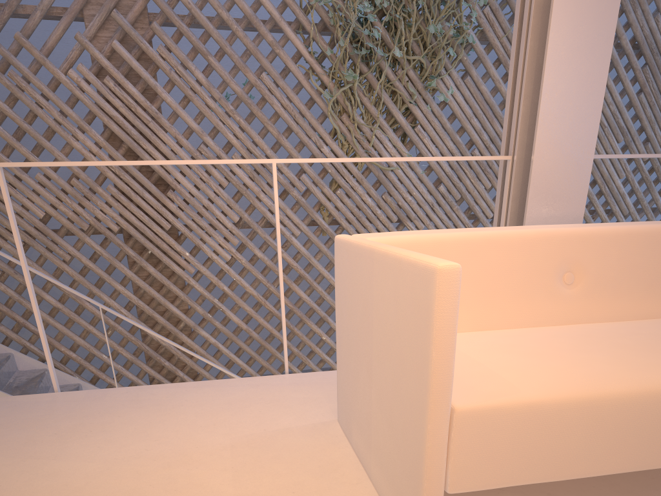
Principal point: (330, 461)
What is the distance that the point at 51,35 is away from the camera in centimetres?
207

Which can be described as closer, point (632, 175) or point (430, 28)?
point (430, 28)

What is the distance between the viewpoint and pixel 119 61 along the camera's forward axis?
218cm

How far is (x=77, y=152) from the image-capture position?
3.47 m

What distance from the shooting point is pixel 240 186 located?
2.42 m

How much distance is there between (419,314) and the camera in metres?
0.55

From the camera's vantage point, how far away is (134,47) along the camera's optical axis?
216 centimetres

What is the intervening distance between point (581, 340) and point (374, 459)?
34 cm

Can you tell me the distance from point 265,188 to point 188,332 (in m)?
0.78

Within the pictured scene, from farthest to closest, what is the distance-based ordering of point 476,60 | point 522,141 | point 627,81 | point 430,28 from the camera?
point 627,81 > point 476,60 > point 430,28 > point 522,141

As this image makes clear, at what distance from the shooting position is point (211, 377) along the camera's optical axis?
9.03 feet

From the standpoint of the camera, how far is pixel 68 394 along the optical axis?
1.27 meters

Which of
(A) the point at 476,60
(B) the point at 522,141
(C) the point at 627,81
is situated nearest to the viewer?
(B) the point at 522,141

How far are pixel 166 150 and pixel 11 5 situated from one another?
685 millimetres

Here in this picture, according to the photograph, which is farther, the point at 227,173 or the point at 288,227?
the point at 288,227

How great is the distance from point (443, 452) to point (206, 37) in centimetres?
247

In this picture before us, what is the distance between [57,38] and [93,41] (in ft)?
0.44

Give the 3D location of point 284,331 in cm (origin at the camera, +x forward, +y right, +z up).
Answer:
(134, -11, 33)

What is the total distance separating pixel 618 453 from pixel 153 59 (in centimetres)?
245

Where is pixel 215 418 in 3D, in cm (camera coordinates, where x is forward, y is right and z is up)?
(111, -24, 9)

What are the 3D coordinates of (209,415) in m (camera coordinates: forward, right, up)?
(1.12, -0.26, 0.10)

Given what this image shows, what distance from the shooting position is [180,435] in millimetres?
1030
